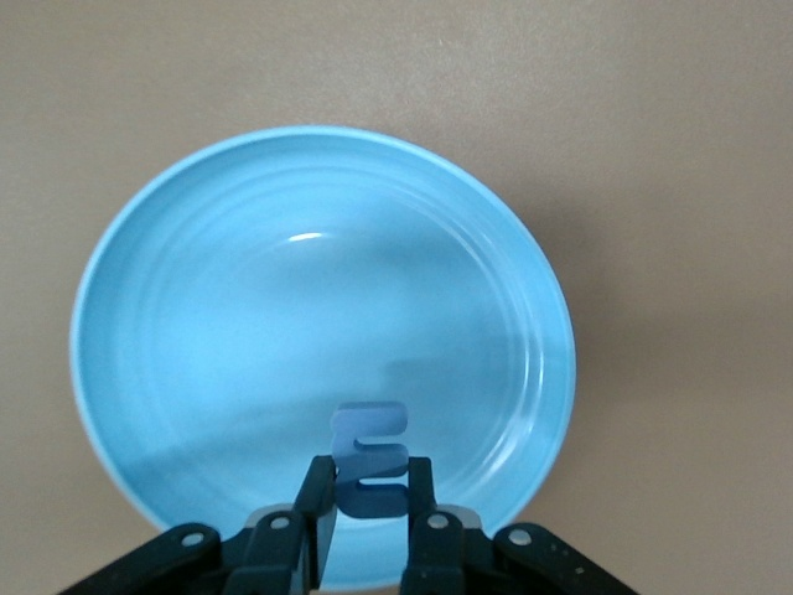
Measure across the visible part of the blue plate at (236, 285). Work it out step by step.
Physical span ≈ 19.0 cm
Opposite edges: (69, 334), (571, 327)
Span in the image = √((571 - 69)² + (334 - 327)²) = 502 px
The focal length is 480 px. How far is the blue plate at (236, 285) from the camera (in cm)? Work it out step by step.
Depth = focal length × physical span / span in the image = 480 × 19.0 / 502 = 18.2 cm
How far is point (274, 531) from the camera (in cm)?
11.4
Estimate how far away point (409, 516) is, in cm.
12.5
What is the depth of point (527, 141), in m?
0.189
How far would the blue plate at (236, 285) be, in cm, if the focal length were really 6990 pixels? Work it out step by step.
Depth = focal length × physical span / span in the image = 6990 × 19.0 / 502 = 264.6 cm
